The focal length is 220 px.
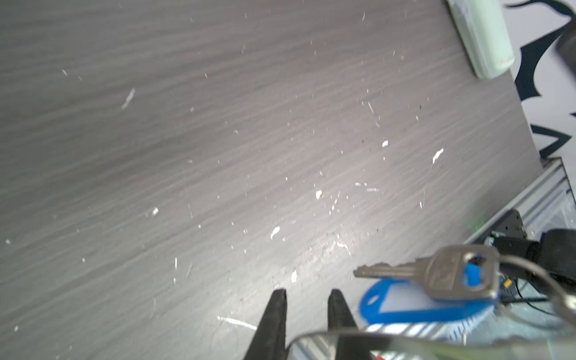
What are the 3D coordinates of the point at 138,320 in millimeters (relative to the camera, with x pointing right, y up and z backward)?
(-152, -135, -244)

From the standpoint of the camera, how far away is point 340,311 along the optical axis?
0.08 metres

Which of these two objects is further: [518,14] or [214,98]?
[518,14]

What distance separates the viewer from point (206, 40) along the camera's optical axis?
278 millimetres

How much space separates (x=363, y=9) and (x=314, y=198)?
0.29 metres

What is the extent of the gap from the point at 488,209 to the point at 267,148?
432 mm

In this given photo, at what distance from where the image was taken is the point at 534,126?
1.585ft

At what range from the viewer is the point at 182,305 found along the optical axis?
25.5cm

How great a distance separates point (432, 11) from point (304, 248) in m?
0.46

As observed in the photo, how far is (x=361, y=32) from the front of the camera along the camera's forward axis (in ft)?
1.11

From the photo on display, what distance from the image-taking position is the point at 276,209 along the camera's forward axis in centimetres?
28.9

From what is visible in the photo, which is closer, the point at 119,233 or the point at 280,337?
the point at 280,337

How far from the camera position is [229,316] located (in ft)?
0.87

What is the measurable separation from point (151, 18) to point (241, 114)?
0.14 meters

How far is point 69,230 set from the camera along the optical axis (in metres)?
0.23

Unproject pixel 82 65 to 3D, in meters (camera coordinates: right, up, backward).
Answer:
(-0.209, 0.109, -0.244)

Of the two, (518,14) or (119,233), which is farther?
(518,14)
